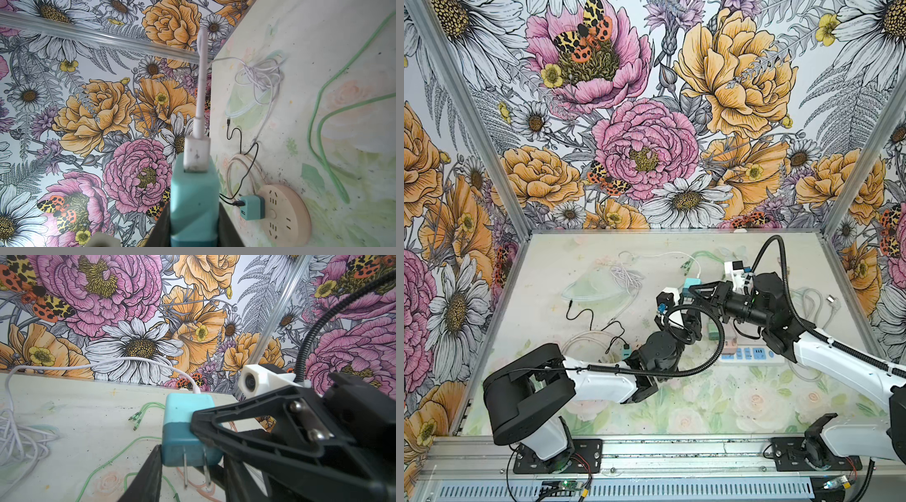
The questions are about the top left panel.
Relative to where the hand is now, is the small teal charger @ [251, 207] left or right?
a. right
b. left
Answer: a. right
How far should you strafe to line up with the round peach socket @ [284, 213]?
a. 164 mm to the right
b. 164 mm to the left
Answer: a. 164 mm to the right
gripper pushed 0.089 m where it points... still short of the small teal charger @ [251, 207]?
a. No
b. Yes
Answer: b. Yes
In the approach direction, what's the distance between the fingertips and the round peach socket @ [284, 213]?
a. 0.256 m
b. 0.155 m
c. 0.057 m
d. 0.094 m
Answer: d. 0.094 m
